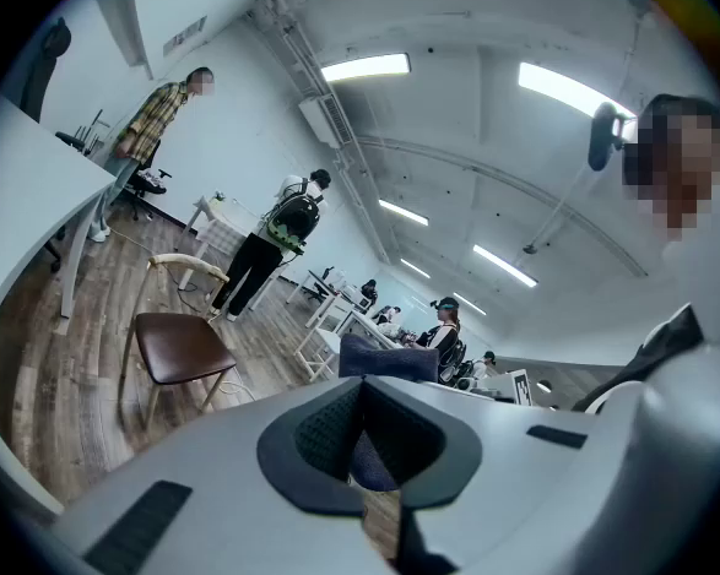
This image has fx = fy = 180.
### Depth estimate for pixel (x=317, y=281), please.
323 cm.

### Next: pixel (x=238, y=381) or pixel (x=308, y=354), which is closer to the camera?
Pixel (x=238, y=381).

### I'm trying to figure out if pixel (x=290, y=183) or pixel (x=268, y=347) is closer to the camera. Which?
Pixel (x=290, y=183).

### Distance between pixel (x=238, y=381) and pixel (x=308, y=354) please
106 cm.

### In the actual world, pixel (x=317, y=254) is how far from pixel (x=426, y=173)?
311 cm.

